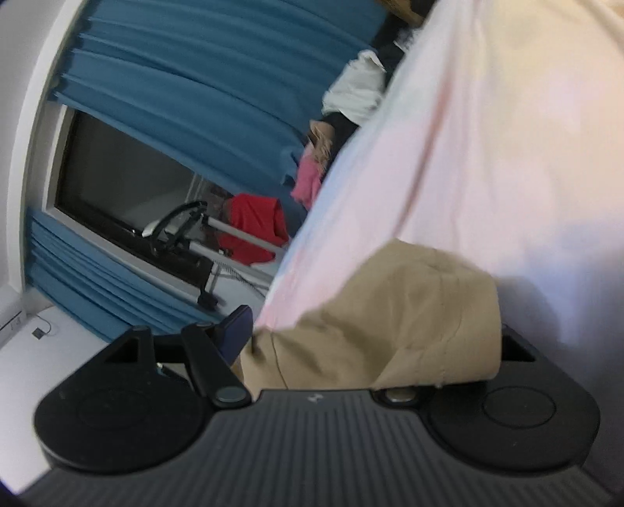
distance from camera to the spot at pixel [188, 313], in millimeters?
It's 1648 millimeters away.
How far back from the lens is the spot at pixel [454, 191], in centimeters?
17.7 centimeters, roughly.
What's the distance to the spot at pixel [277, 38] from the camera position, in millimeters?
I'd say 1197 millimeters.
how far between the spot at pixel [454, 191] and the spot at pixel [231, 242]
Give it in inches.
The distance is about 46.2 inches.
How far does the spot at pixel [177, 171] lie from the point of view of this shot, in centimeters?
161.8 centimeters.
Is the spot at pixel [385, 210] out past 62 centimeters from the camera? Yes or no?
no
